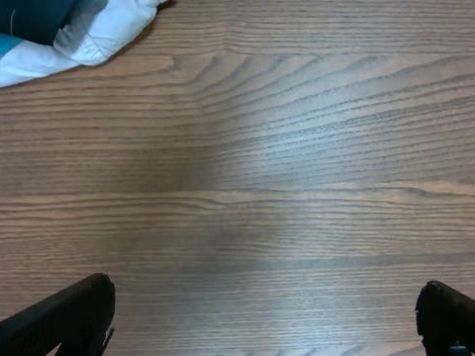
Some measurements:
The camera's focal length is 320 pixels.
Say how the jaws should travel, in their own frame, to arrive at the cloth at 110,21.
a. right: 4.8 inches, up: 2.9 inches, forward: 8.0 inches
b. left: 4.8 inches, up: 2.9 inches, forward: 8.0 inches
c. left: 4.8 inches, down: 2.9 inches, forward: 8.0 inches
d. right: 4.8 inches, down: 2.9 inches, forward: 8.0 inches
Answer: b
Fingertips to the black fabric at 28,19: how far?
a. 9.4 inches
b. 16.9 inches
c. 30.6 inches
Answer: a
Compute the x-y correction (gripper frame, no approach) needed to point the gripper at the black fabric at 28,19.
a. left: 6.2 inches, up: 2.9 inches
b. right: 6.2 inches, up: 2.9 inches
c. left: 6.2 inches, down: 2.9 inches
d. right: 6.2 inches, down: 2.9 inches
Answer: a
